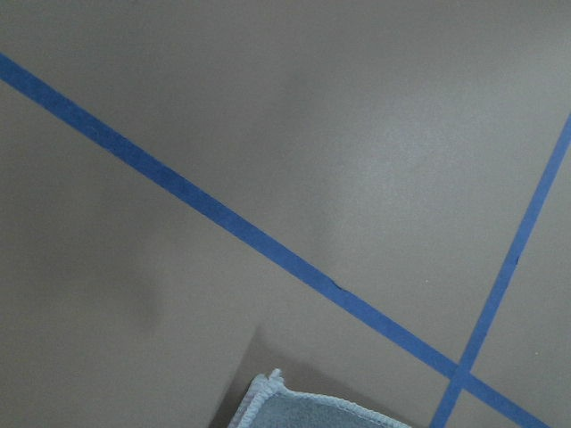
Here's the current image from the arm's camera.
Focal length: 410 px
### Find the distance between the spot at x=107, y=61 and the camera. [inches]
8.0 inches

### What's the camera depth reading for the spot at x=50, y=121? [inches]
7.6 inches

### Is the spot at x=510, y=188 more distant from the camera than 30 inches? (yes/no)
no

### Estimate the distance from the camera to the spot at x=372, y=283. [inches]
9.3 inches

